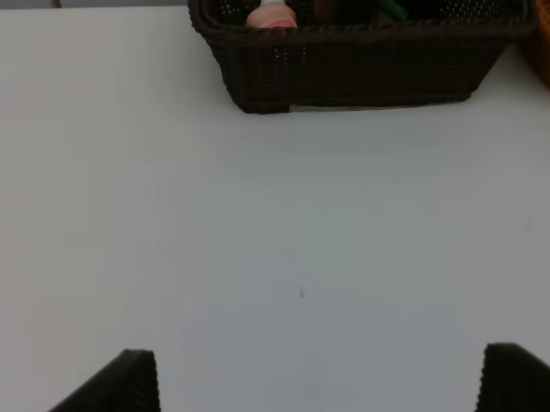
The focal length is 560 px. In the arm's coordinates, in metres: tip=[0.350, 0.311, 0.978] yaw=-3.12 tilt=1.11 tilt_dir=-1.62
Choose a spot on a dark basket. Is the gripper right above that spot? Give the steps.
Dark basket: at (364, 65)
Where the gripper would land: below the picture
Gap right in the picture ≈ 0.077 m
Gap up in the picture ≈ 0.381 m
Picture right, in the arm's axes = (cos(yaw), sin(yaw)) = (cos(-3.12), sin(-3.12)) = (-1.000, -0.022)
Picture up, in the arm's axes = (-sin(yaw), cos(yaw)) = (0.022, -1.000)
Move = gap right × picture right + gap up × picture up = 0.077 × (-1.000, -0.022) + 0.381 × (0.022, -1.000) = (-0.069, -0.383) m
New position = tip + move = (0.350, 0.311) + (-0.069, -0.383) = (0.281, -0.072) m
Length of the move = √((-0.069)² + (-0.383)²) = 0.389 m
Lined up (within 0.02 m)? 0.389 ≥ 0.02, so no
